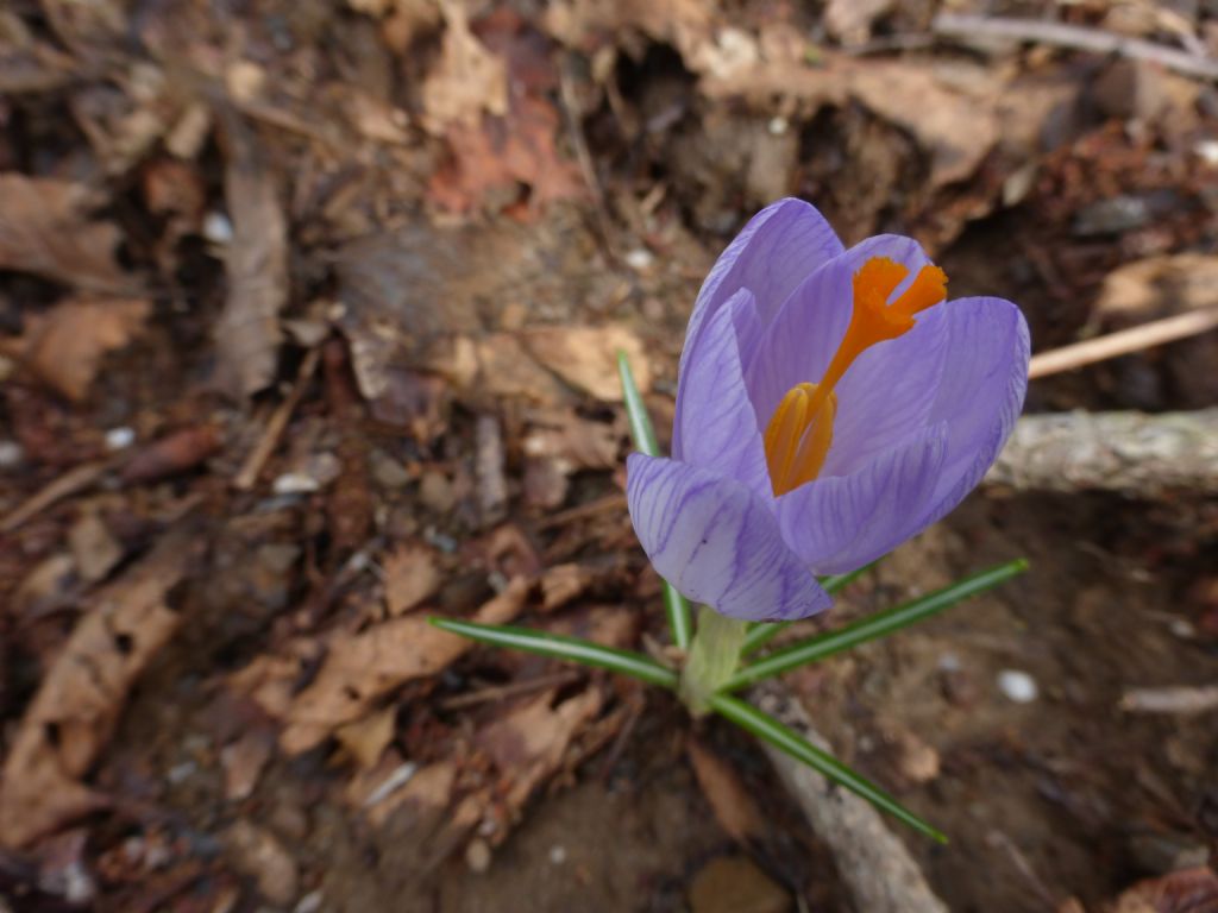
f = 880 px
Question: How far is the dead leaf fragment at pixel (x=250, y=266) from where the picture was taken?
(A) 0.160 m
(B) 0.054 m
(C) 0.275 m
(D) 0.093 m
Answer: (A)

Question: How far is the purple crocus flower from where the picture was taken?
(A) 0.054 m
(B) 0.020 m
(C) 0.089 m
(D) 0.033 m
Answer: (C)

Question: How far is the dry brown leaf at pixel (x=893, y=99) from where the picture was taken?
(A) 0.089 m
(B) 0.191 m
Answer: (B)

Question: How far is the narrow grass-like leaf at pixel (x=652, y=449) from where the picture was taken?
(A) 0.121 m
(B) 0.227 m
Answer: (A)

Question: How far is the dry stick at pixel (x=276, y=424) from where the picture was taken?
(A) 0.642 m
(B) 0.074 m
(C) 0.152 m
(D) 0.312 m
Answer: (C)

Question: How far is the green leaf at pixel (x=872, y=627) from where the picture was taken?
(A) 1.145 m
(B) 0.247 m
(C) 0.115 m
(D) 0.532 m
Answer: (C)

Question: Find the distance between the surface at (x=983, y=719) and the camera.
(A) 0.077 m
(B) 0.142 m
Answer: (B)

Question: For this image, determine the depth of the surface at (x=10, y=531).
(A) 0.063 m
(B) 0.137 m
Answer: (B)

